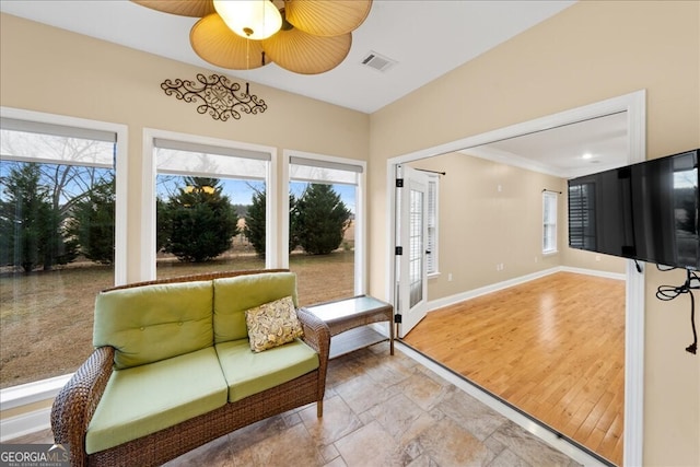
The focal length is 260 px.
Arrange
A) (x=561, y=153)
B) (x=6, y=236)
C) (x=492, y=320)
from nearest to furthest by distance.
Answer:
(x=6, y=236) → (x=492, y=320) → (x=561, y=153)

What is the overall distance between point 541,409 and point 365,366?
1.43 metres

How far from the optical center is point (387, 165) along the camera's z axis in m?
3.11

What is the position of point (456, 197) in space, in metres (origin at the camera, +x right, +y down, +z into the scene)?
(1.76, -0.59, 4.25)

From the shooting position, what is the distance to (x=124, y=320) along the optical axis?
5.67 ft

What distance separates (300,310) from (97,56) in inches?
99.5

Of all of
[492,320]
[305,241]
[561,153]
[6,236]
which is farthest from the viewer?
[561,153]

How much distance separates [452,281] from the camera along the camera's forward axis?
4.24 meters

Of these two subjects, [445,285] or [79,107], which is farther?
[445,285]

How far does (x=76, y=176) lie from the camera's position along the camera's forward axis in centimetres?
199

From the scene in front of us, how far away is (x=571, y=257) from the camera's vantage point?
22.1 ft

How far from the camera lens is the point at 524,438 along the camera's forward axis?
1724mm

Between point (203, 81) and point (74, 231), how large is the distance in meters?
1.62

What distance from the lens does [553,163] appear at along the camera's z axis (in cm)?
586

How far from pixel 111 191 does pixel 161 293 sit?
3.18 ft

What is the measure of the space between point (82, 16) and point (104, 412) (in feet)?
8.23

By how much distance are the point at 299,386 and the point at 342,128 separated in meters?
2.74

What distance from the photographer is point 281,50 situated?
3.97 feet

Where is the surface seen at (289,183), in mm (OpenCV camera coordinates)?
(-667, -553, 2836)

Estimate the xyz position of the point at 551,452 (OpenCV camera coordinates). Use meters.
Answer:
(1.27, 1.37, 1.62)

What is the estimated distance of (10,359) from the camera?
6.05 feet
